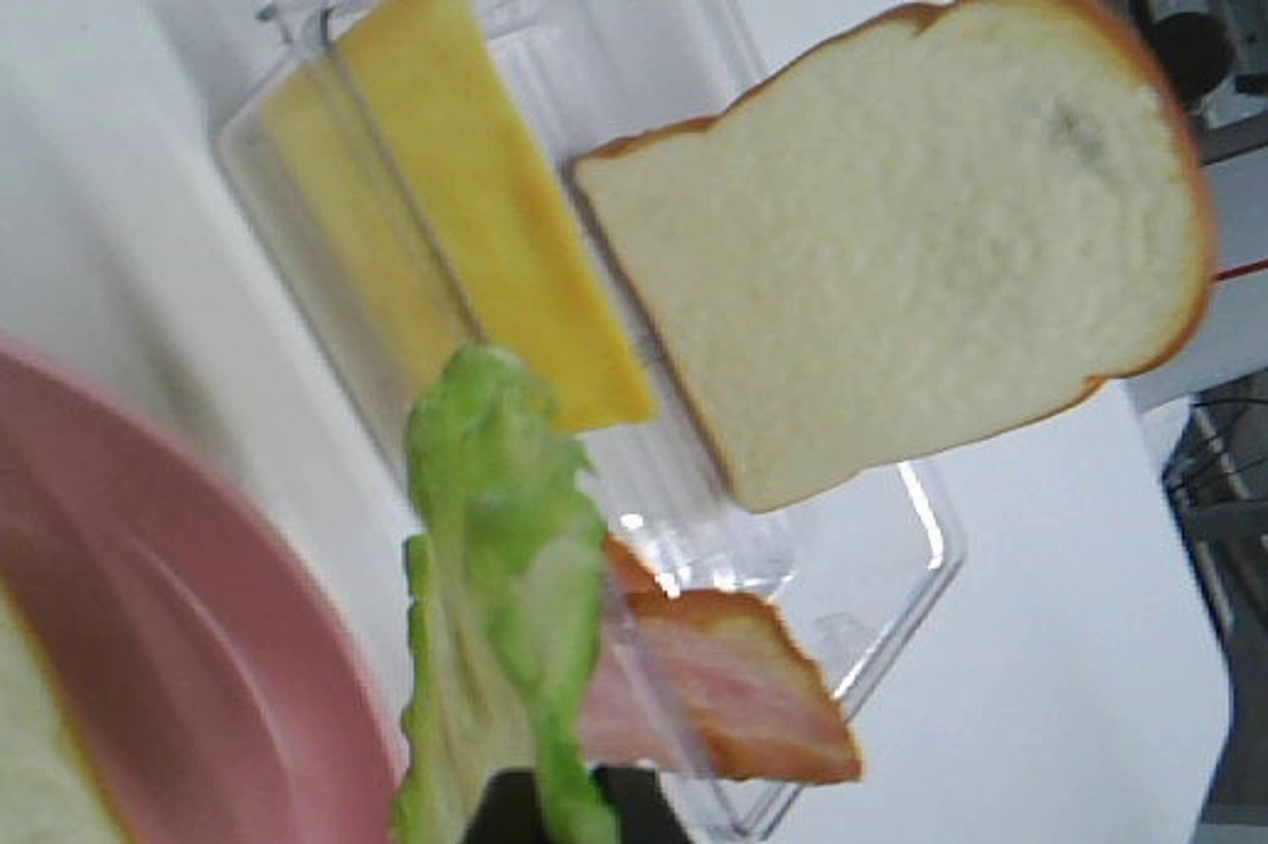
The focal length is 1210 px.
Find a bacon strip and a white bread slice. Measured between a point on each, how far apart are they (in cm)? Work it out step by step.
Bacon strip: pixel (752, 695), depth ≈ 22.9 cm
White bread slice: pixel (944, 227), depth ≈ 28.3 cm
Gap in the image plane ≈ 11.4 cm
Depth gap = 28.3 − 22.9 = 5.4 cm
Total distance = √(gap in the image plane² + depth gap²) = √(11.4² + 5.4²) = 12.6 cm
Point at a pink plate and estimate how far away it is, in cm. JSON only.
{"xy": [205, 663], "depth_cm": 21.6}
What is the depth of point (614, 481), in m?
0.318
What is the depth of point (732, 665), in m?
0.229
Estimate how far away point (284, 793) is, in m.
0.223
